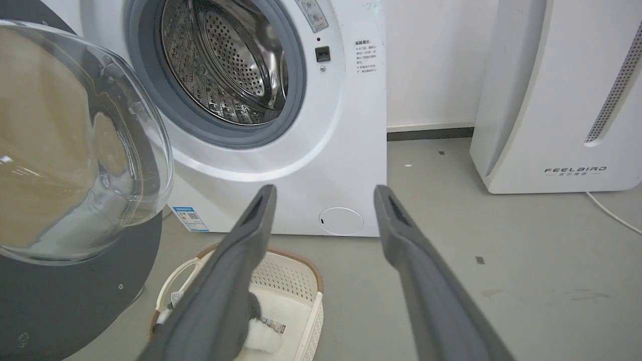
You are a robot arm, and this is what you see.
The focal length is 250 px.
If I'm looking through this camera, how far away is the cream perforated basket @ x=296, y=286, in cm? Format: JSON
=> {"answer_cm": 55.6}
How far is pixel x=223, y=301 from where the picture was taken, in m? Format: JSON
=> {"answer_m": 0.065}
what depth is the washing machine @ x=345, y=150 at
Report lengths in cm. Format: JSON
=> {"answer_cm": 48.6}
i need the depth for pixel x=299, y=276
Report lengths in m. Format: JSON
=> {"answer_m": 0.529}
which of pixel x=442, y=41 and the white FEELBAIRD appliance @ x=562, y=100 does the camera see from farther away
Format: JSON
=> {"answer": "pixel x=442, y=41"}
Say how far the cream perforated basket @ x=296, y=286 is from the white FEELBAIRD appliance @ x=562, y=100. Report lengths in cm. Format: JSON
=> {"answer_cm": 69.8}
